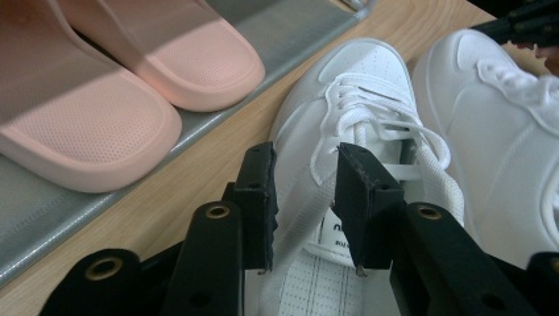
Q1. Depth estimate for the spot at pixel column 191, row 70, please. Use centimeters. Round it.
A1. The spot at pixel column 191, row 70 sits about 21 centimeters away.

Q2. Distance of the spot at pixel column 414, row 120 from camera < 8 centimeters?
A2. No.

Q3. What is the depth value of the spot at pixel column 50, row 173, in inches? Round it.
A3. About 7 inches from the camera.

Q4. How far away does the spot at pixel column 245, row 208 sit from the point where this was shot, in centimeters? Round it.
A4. I'd estimate 8 centimeters.

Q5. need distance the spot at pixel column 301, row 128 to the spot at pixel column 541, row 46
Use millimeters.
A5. Estimated: 280 millimeters.

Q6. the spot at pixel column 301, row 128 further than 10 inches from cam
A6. No.

